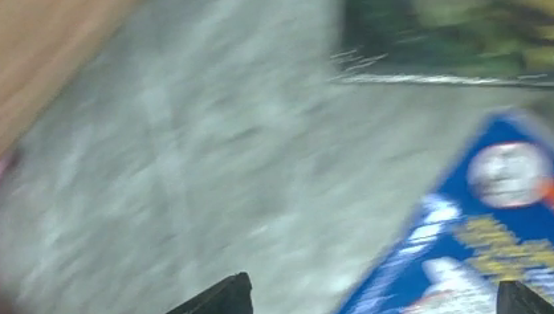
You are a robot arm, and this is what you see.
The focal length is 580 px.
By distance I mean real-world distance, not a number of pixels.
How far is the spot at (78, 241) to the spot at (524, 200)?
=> 26.4 cm
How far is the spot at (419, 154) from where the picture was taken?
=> 23.9 cm
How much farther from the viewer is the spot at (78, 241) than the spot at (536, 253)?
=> 17.2 cm
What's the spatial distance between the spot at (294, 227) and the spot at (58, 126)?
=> 16.5 cm
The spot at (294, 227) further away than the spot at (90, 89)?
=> no
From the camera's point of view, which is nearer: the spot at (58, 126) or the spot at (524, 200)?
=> the spot at (524, 200)
